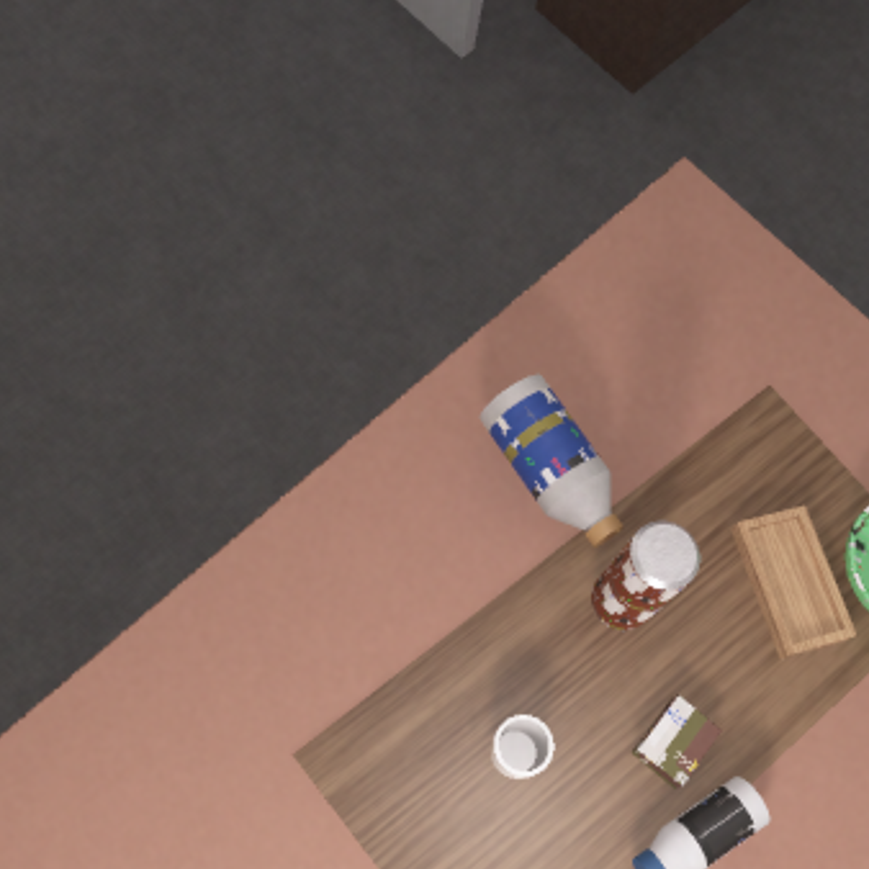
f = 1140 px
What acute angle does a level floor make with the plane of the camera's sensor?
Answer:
24°
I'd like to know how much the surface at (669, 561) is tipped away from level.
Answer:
0°
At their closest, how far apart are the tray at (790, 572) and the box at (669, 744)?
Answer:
9.0 cm
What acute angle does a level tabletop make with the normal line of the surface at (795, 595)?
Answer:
90°
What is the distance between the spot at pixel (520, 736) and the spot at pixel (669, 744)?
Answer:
11.8 cm
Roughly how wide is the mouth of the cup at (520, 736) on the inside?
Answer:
3.9 cm
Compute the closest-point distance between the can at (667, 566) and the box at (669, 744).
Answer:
6.4 cm
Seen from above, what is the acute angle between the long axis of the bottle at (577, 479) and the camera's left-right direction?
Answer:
57°
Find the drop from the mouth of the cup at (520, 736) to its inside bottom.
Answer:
3.9 cm
